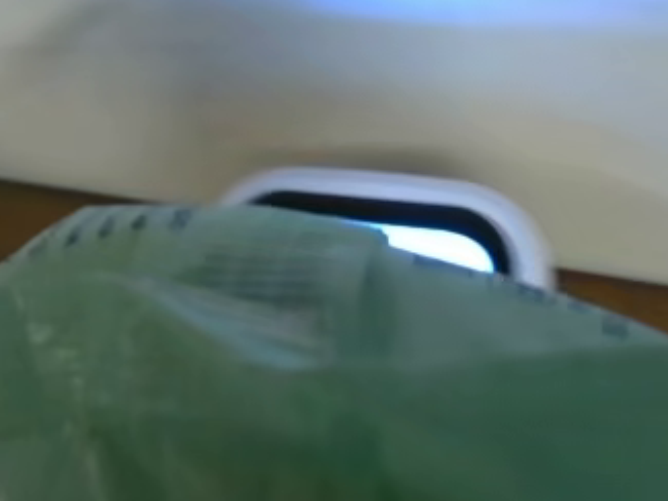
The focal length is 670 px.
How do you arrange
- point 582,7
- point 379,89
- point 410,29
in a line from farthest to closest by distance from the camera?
1. point 379,89
2. point 410,29
3. point 582,7

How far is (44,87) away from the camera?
0.240 meters

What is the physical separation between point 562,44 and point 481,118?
0.115 feet

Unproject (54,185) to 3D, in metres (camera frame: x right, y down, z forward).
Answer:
(-0.128, -0.030, 0.304)

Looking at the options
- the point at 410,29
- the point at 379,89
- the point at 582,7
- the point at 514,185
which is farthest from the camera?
the point at 514,185

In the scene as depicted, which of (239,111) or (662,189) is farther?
(239,111)

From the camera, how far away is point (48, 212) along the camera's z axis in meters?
0.297

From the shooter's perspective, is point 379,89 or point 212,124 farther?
point 212,124

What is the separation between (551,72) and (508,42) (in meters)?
0.014

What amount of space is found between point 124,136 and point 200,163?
1.23 inches

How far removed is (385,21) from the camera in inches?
6.54

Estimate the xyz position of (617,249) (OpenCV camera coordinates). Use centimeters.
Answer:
(9.6, 0.0, 22.4)

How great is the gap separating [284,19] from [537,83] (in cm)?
6.8

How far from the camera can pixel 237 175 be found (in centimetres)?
25.5

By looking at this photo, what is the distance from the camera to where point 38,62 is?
0.228 metres

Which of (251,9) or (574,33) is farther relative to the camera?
(251,9)

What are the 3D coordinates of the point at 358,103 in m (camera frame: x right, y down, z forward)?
(0.007, -0.044, 0.197)

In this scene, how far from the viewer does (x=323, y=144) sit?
8.70 inches

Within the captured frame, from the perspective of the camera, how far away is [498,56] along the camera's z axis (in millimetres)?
165

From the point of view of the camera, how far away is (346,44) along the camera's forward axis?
0.177 m

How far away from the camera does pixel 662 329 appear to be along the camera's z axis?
0.735 feet

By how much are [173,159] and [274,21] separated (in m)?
0.095

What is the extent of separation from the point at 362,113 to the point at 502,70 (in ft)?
0.155
